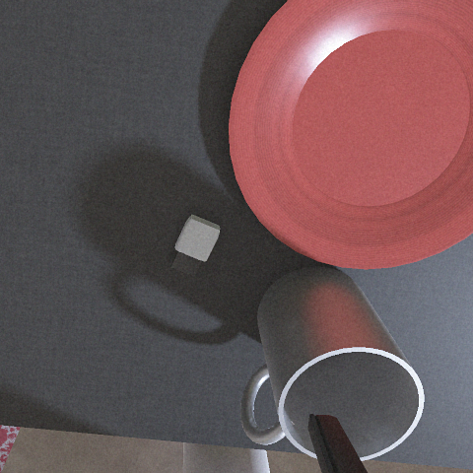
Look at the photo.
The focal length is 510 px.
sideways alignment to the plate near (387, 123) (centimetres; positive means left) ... -15.2
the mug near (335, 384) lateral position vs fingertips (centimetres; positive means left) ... -12.9
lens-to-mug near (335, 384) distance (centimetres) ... 39.1
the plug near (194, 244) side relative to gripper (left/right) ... right
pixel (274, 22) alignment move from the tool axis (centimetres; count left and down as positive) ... [-6.9, -10.1]
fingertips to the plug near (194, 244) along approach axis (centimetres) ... 23.9
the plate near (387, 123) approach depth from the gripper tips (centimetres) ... 24.4
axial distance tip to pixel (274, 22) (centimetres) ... 23.3
